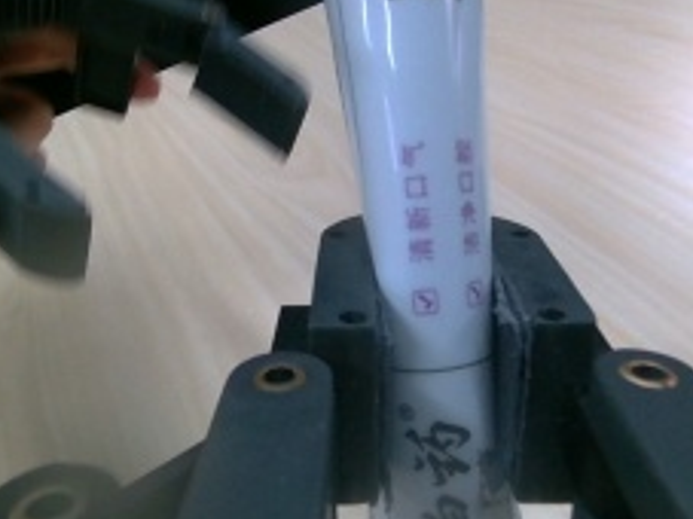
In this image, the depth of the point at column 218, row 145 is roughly 43.6 cm.
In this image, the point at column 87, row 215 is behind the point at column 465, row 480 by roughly 4.2 cm.
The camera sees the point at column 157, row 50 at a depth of 19.9 cm.
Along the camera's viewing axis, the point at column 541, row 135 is 36.1 cm out.
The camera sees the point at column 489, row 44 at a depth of 45.6 cm.
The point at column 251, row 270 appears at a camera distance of 33.3 cm.
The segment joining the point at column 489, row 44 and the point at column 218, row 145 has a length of 20.0 cm.
